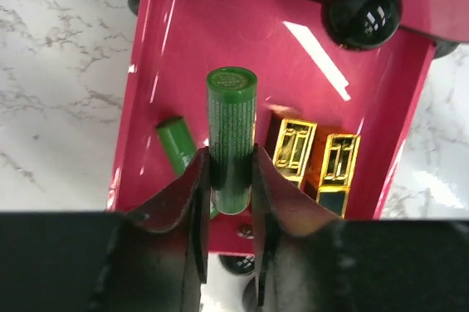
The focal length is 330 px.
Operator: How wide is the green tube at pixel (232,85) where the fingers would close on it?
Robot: Best guess: 17 mm.
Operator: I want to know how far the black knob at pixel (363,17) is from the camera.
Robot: It's 121 mm away.
